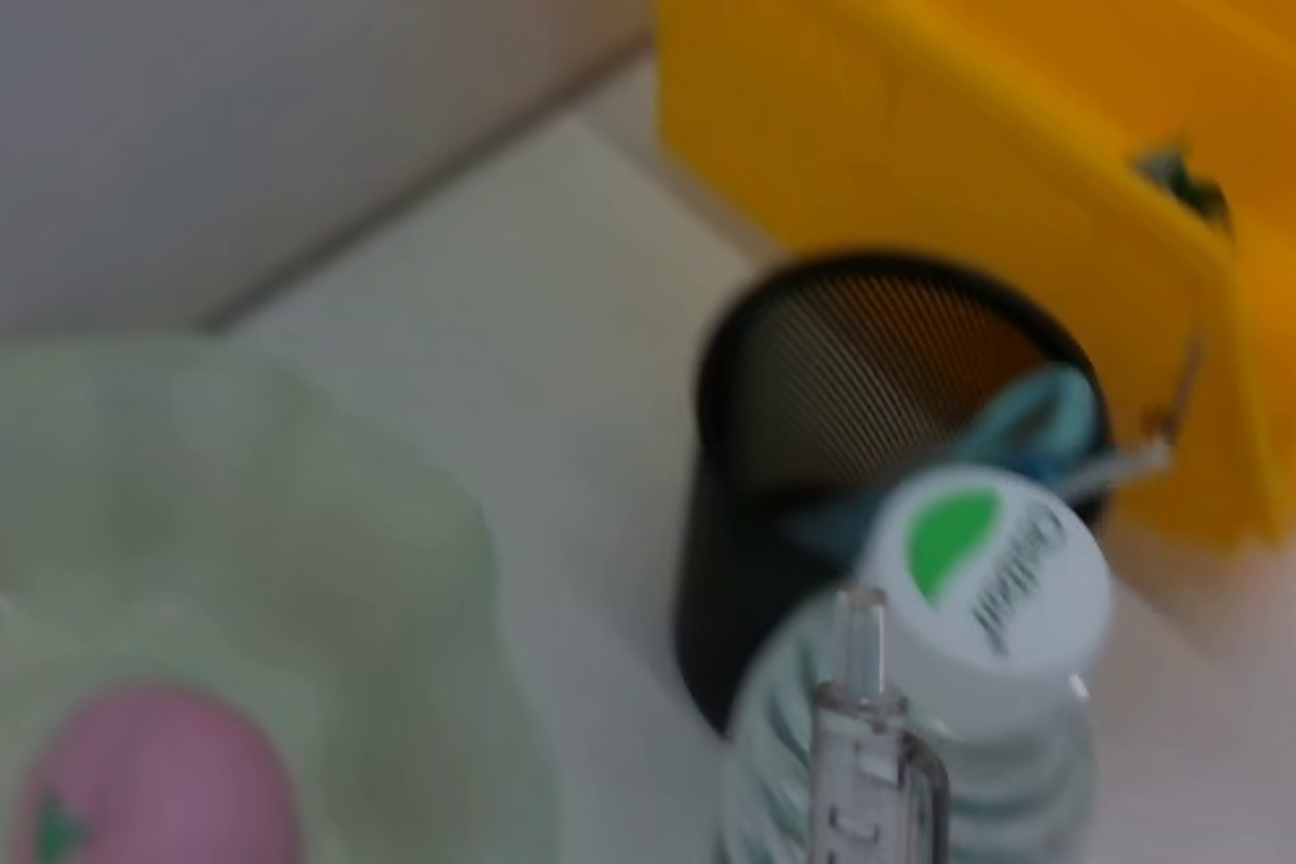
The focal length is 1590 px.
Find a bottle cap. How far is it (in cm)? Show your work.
Position in the image: (990, 574)
Edges: (951, 467), (1032, 724)
Span in pixels = sqrt((1032 - 951)^2 + (724 - 467)^2) = 269 px
True span ≈ 3.6 cm
Distance from the camera = focal length * true span / span in pixels = 1590 * 3.6 / 269 = 21.3 cm
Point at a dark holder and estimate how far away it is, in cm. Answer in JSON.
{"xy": [852, 365], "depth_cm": 37.6}
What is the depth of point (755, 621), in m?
0.324
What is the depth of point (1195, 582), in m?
0.406
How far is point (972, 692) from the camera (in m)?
0.211
